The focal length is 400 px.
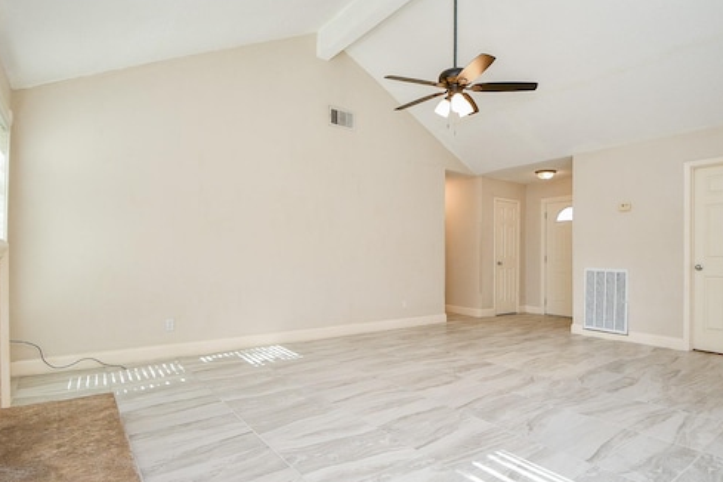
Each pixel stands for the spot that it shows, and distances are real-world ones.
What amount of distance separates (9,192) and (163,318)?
1.74m

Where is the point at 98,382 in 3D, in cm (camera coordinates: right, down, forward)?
(-229, 125, 366)

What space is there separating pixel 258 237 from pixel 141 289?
1353 mm

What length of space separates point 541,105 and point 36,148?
18.2 ft

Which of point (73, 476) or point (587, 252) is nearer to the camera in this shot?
point (73, 476)

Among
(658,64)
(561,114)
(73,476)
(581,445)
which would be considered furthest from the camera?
(561,114)

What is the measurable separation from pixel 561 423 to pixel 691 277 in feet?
11.4

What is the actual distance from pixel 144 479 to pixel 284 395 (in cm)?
128

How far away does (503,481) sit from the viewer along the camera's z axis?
1.95 m

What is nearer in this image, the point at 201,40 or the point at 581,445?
the point at 581,445

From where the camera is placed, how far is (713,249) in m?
4.55

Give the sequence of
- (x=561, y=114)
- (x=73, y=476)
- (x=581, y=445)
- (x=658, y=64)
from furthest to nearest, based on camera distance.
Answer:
(x=561, y=114) > (x=658, y=64) > (x=581, y=445) > (x=73, y=476)

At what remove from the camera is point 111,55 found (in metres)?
3.86

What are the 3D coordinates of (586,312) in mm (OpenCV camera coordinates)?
(3268, 1045, 5604)

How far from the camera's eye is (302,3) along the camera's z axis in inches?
170

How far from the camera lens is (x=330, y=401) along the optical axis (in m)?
3.11

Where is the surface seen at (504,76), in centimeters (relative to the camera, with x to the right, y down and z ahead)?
(179, -203, 493)

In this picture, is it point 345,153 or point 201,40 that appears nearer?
point 201,40

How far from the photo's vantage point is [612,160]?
17.6 ft

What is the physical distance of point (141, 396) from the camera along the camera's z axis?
3.28 meters

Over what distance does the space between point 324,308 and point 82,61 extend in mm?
3633

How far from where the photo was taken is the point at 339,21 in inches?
197

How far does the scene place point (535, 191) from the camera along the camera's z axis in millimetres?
7822
